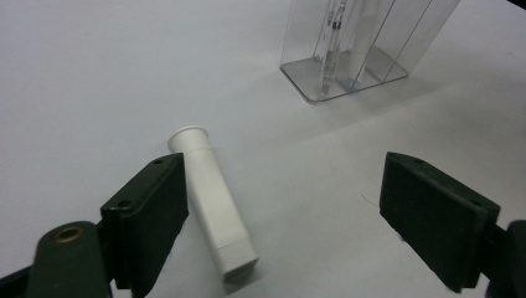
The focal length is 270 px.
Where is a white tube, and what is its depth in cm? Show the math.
Pixel: (235, 253)
Opposite edges: (195, 207), (230, 193)
Size in pixels = √((230 − 195)² + (207 − 193)²) = 38 px
Physical size ≈ 2.0 cm
Distance = focal length × physical size ÷ size in pixels = 270 × 2.0 ÷ 38 = 14.2 cm
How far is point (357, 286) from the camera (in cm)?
14.7
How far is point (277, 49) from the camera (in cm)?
27.9
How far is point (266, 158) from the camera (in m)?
0.192
